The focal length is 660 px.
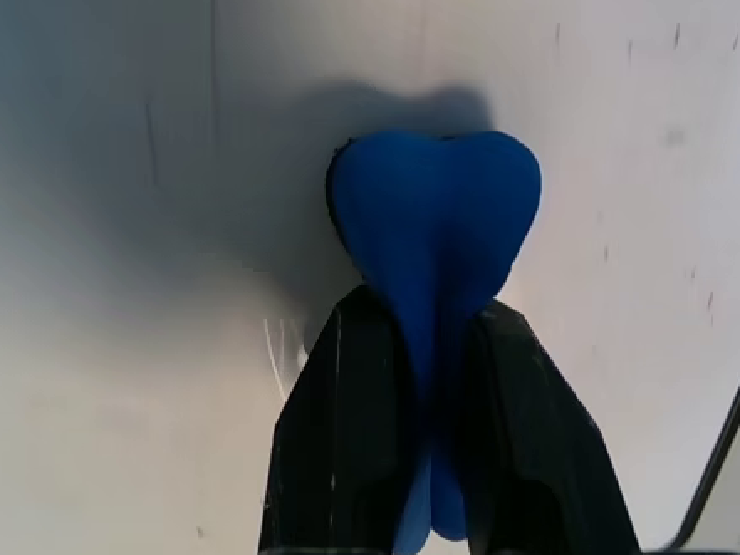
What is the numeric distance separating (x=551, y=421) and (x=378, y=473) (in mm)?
24

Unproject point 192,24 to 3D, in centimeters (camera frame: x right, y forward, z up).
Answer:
(-3.0, 10.9, 4.2)

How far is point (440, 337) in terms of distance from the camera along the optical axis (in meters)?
0.111

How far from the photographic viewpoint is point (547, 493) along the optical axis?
79mm

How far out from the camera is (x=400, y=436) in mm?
88

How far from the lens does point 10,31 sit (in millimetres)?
102

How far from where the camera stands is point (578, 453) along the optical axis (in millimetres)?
83

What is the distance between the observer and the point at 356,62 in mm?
117

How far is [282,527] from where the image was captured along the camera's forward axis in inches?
2.98

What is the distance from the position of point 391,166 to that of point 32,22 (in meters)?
0.061

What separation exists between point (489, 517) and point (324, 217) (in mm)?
66

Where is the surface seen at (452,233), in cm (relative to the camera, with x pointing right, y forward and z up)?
(1.4, 10.9, 0.7)

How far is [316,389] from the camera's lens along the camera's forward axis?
94 mm

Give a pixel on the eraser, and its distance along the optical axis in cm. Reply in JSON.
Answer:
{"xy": [435, 208], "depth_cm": 10.8}
